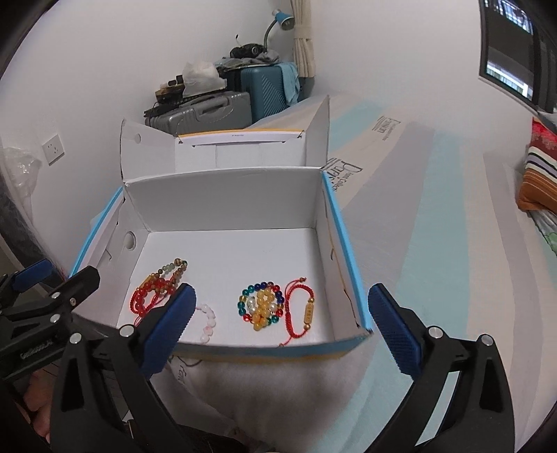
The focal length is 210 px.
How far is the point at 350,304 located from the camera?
181 mm

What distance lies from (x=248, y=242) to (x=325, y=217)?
0.14 m

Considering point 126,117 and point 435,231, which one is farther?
point 126,117

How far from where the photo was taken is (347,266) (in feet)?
0.62

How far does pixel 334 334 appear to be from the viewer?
0.787 ft

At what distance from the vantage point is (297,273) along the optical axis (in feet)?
1.02

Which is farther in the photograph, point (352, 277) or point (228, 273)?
point (228, 273)

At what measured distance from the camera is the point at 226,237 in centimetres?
36.1

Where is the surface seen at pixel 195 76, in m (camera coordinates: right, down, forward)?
(-0.364, -0.614, 0.662)

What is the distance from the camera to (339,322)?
21.8cm

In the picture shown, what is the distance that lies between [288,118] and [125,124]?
0.67 metres

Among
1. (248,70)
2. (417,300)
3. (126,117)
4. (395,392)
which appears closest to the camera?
(395,392)

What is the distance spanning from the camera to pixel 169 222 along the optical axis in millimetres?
353

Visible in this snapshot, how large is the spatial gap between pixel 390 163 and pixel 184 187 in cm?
58.6

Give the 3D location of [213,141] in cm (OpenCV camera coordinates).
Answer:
(-17.8, -21.5, 49.0)

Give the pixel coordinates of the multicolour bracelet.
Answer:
[262, 307]

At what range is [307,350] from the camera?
0.16 meters

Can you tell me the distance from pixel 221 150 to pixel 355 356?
0.51m
